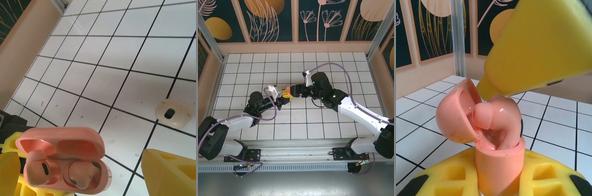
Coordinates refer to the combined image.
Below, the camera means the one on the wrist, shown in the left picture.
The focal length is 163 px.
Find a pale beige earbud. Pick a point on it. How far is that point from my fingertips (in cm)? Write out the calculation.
Where the fingertips would meet: at (79, 159), depth: about 9.3 cm
Pale beige earbud: at (172, 114), depth: about 27.3 cm
Ahead = object depth - fingertip depth = 27.3 - 9.3 = 18.0 cm
Right of the fingertips: about 16.2 cm
Down from the fingertips: about -0.8 cm
Distance = sqrt(ahead^2 + right^2 + down^2) = sqrt(18.0^2 + 16.2^2 + (-0.8)^2) = 24.2 cm
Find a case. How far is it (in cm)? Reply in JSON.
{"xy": [64, 163], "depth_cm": 10.3}
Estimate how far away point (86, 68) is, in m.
0.47
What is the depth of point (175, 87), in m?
0.31
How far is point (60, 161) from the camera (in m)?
0.10
